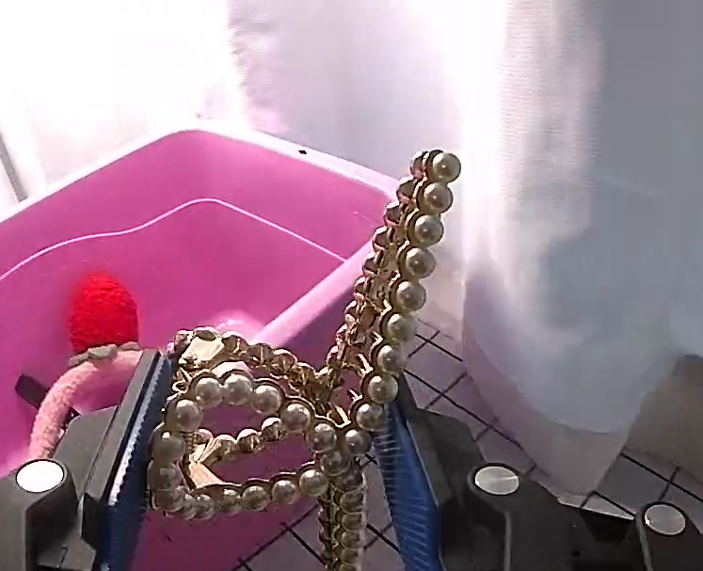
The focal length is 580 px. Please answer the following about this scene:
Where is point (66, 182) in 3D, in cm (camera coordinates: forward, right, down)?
(38.7, -21.0, -7.4)

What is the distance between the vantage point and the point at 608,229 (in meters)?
0.252

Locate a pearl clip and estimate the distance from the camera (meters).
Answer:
(311, 404), 0.116 meters

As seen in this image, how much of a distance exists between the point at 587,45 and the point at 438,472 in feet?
0.610

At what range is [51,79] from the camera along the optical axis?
1.652 ft

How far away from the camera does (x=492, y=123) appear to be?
0.882 ft

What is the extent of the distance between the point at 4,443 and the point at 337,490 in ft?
1.351

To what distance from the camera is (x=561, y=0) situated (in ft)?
0.646

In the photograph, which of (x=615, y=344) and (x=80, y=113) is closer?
(x=615, y=344)

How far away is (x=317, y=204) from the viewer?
1.241 ft

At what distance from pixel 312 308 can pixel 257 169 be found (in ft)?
0.607

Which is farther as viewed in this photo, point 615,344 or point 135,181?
point 135,181

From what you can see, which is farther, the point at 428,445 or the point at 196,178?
the point at 196,178

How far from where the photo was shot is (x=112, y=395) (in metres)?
0.414

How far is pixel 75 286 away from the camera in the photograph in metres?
0.417

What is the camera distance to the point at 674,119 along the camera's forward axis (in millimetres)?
213

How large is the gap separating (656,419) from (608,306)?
0.484ft

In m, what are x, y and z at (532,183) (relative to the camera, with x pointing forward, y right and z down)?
(0.262, 0.086, -0.046)
